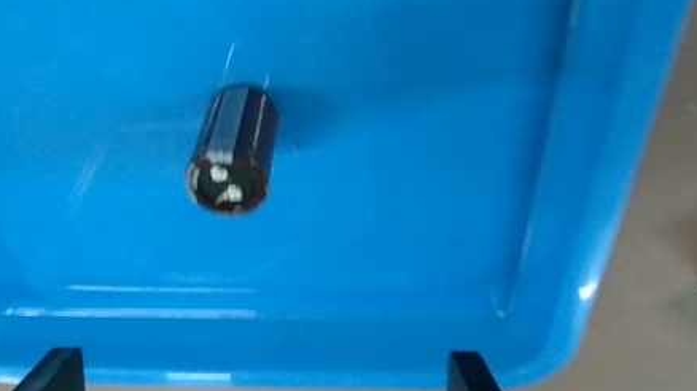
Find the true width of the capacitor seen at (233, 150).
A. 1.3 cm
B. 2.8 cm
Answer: B. 2.8 cm
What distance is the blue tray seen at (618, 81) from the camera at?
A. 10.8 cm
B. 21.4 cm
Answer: B. 21.4 cm
